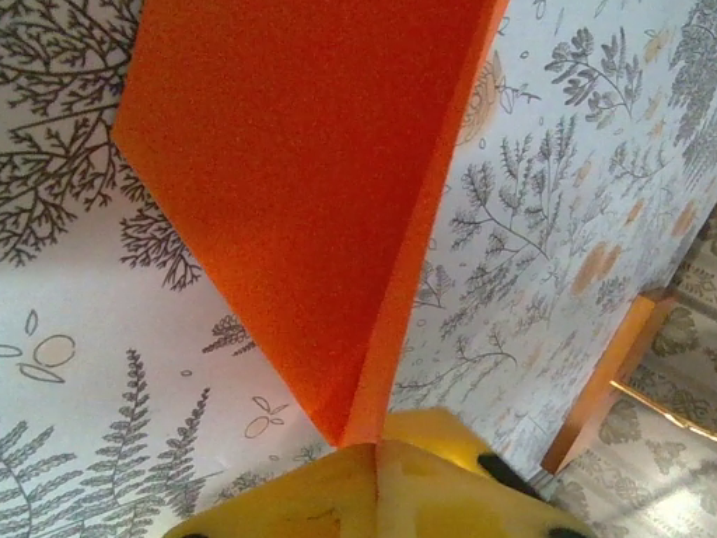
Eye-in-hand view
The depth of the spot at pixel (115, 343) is 11 cm.
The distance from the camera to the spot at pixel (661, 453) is 68 cm.
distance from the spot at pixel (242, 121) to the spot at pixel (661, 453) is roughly 76 cm
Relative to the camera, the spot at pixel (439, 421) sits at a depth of 16 cm.
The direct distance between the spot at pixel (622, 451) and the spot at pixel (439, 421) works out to 67 cm.
